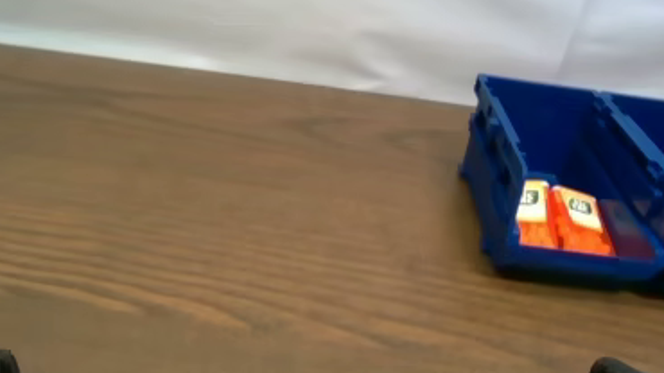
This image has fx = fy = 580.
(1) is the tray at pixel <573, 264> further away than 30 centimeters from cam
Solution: yes
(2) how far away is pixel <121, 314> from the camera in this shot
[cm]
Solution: Around 31.9 centimeters.
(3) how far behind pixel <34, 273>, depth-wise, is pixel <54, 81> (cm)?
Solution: It's 21.3 centimeters farther away.
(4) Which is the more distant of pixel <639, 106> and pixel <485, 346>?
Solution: Pixel <639, 106> is more distant.
